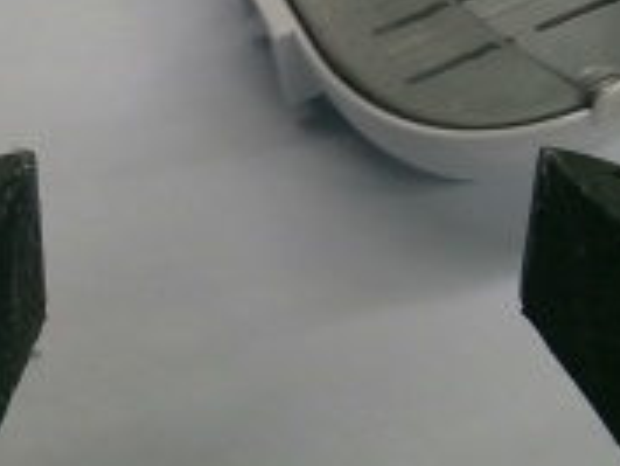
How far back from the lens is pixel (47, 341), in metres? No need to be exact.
0.15 m
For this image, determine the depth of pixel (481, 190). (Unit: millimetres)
189 mm
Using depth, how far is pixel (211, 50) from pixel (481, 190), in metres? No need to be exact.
0.08 m
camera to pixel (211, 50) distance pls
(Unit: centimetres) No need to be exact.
20 cm
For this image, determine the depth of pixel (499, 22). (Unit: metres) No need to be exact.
0.17 m
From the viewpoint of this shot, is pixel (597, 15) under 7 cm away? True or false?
false
